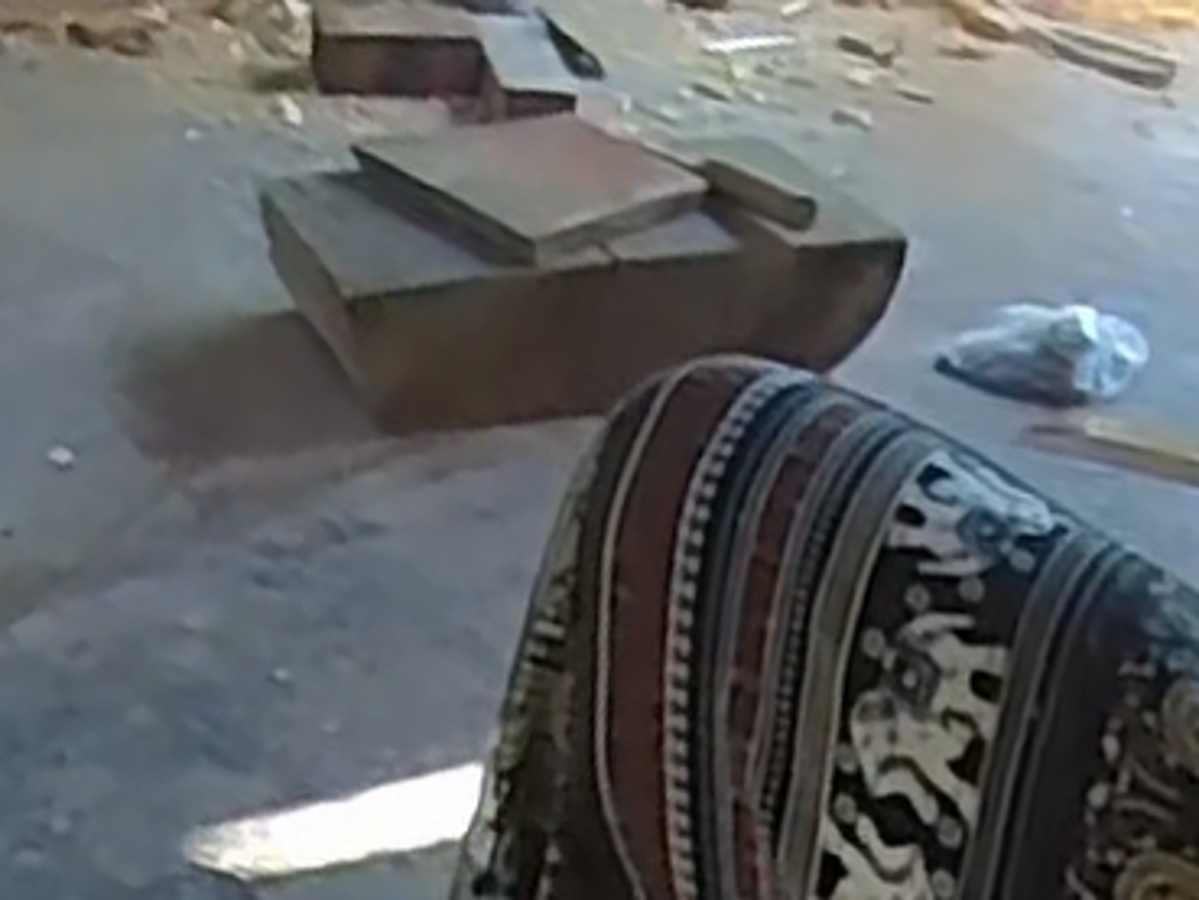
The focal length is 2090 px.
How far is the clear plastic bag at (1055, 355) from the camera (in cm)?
164.4
